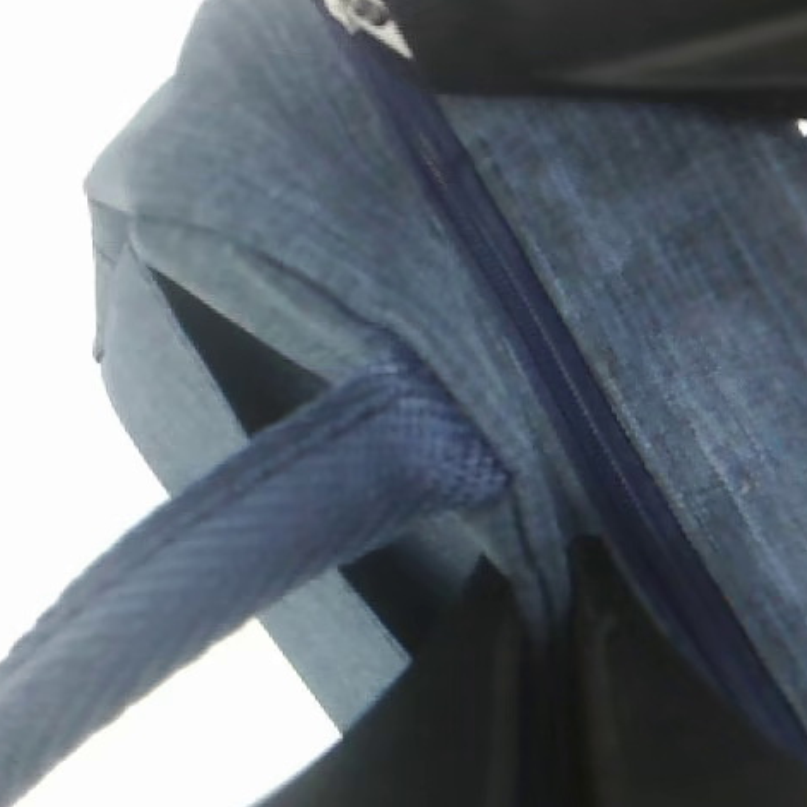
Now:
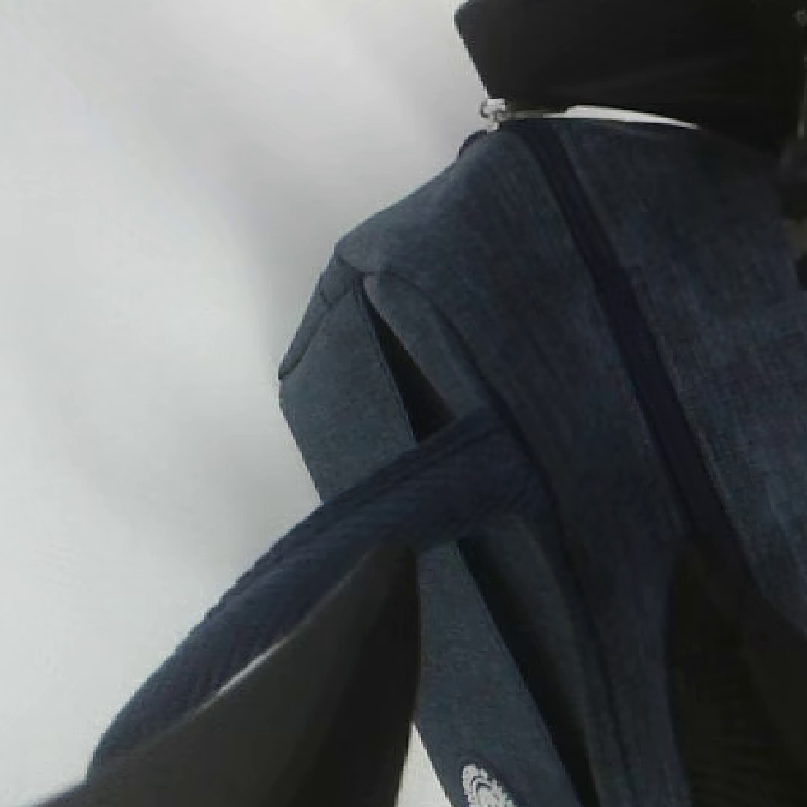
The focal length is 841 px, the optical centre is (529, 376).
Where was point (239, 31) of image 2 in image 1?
out of view
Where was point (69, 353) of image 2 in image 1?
out of view
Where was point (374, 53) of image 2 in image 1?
out of view
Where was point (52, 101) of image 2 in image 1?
out of view
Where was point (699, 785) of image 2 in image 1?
on the gripper
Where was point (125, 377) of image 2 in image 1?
out of view
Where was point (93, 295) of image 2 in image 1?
out of view
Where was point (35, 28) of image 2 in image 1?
out of view
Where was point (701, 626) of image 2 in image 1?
on the gripper
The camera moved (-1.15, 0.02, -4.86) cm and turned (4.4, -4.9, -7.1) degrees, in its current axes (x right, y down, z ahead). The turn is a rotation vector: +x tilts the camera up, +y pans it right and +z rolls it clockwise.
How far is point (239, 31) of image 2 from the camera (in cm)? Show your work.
In image 1: out of view, so can't triangulate
Depth ≈ 32.1 cm
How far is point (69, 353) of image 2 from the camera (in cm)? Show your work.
In image 1: out of view, so can't triangulate
Depth ≈ 30.2 cm
